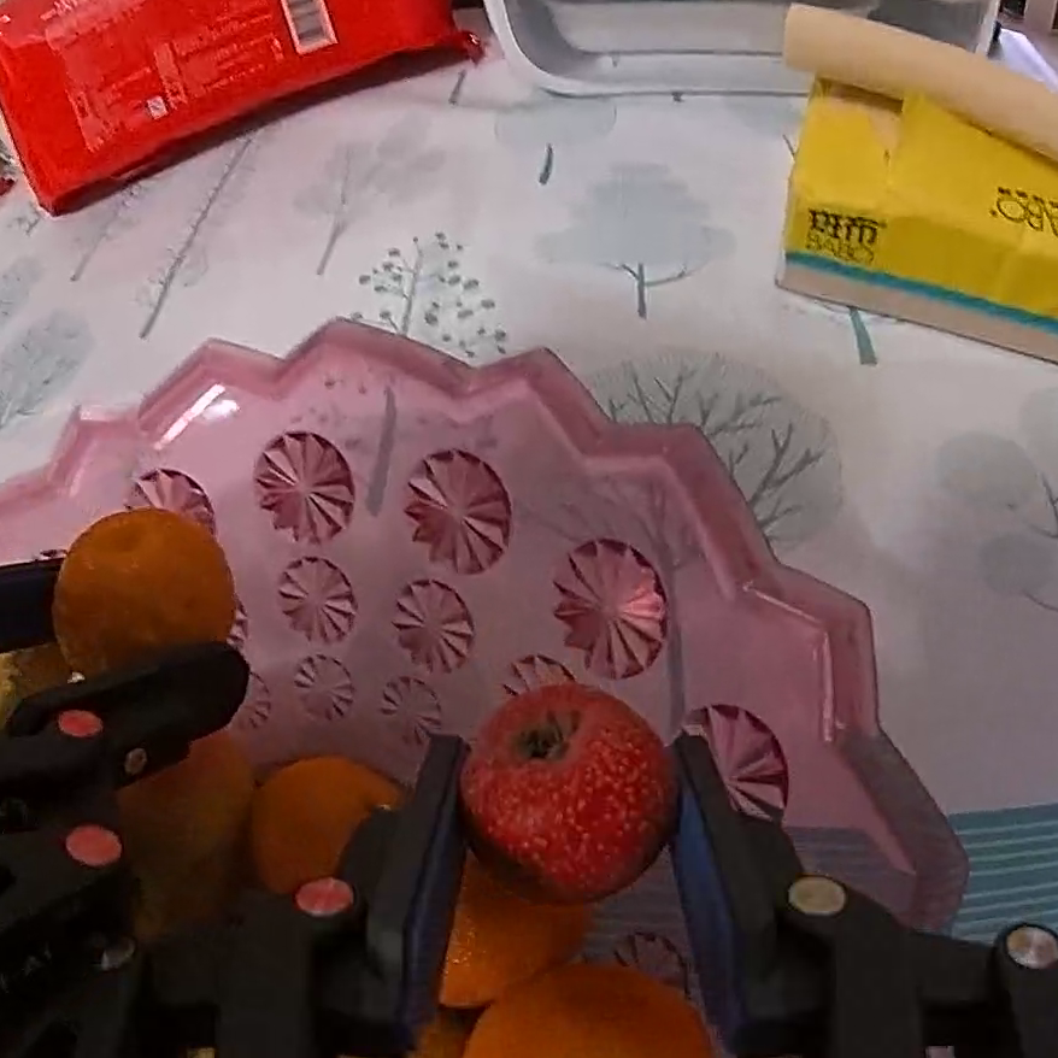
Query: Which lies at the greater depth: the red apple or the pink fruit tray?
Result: pink fruit tray
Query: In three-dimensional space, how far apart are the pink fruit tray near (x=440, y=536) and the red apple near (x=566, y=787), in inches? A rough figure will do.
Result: 4
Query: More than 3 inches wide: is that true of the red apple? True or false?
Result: false
